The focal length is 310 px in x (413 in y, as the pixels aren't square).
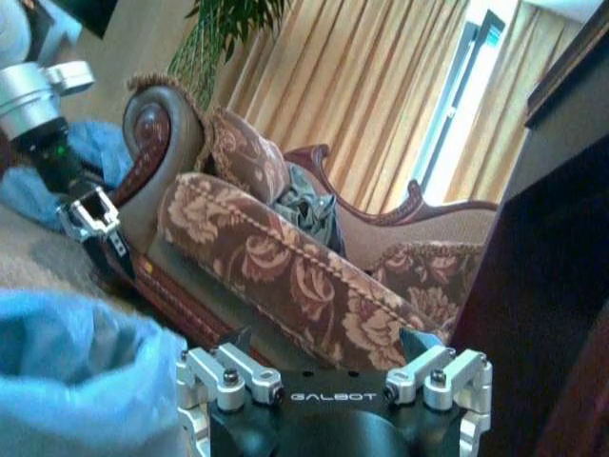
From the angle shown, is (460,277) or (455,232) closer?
(460,277)

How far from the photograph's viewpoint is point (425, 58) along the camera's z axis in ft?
8.02

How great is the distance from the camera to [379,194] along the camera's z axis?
7.835 feet

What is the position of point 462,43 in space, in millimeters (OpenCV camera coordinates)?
(1260, -1164, 2493)

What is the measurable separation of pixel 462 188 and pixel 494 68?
2.487 ft

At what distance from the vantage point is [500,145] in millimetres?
2322

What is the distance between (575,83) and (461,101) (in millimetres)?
2386

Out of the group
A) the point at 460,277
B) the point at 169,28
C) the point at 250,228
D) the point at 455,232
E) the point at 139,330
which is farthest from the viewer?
the point at 169,28

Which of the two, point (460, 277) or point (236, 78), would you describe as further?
point (236, 78)

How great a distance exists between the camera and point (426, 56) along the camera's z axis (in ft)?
8.02

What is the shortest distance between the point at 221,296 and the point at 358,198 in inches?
63.62

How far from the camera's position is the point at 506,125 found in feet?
7.63

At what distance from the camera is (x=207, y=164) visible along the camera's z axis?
3.702 feet

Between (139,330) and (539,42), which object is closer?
(139,330)

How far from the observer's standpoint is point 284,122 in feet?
8.59

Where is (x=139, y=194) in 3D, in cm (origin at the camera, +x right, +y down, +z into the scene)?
(-59.5, -10.6, 108.8)

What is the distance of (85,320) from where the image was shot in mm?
404

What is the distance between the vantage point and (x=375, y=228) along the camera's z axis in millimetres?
1813

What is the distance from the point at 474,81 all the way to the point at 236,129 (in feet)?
7.23

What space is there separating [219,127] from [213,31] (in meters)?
1.21

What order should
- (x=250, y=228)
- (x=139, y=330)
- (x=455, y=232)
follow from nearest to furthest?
(x=139, y=330)
(x=250, y=228)
(x=455, y=232)

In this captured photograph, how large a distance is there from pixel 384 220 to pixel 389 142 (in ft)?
2.55

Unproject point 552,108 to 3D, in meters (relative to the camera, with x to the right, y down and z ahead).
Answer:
(0.368, -0.143, 0.461)
